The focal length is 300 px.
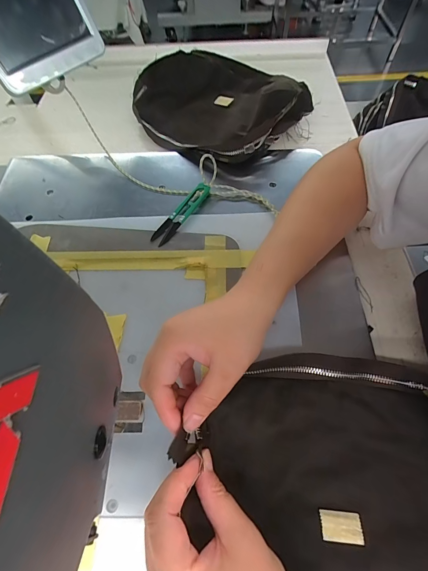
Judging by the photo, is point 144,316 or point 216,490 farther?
point 144,316

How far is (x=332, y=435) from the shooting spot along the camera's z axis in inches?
9.76

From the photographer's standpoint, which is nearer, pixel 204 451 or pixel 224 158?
pixel 204 451

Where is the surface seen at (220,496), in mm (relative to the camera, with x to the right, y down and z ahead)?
(4, 137, 194)

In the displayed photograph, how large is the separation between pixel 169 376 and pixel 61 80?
17.33 inches

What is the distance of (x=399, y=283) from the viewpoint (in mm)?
332

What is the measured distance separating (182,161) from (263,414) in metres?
0.351

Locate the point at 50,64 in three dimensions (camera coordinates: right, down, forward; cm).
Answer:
(-21.8, -29.4, 39.8)

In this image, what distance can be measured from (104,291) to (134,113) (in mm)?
313

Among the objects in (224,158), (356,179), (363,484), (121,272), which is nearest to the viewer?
(363,484)

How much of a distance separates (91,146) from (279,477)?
500 mm

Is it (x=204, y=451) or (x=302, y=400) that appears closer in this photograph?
(x=204, y=451)

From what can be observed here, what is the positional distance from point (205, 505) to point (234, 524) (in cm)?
2.1

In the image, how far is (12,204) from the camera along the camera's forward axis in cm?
39.4

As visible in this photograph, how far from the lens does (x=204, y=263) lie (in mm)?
339

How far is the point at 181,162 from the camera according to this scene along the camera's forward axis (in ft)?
1.402

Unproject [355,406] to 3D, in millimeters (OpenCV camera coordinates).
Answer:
(123, 105, 259)

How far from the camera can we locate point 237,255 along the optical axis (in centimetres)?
34.1

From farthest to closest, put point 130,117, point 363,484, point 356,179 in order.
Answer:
point 130,117 > point 356,179 > point 363,484

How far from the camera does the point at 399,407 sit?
0.260 meters

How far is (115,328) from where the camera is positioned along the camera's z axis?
0.305m

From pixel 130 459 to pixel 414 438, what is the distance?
0.782ft

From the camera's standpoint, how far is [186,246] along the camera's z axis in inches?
13.82
